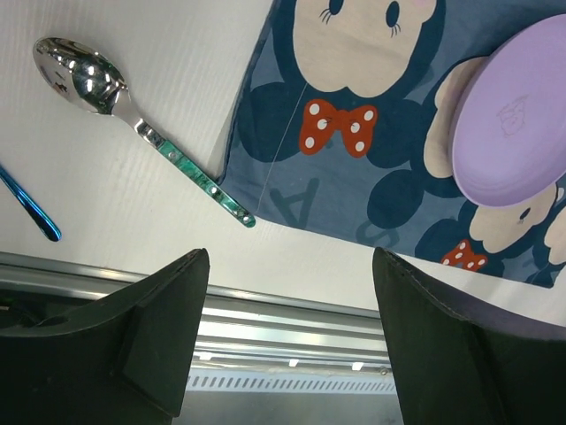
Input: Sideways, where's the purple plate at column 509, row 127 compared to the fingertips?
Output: right by 0.245 meters
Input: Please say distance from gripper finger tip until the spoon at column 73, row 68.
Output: 0.196 meters
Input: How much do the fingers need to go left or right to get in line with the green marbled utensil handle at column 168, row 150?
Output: left by 0.099 meters
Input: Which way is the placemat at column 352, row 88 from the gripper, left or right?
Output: right
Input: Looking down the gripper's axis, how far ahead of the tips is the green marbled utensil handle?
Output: 0.138 meters
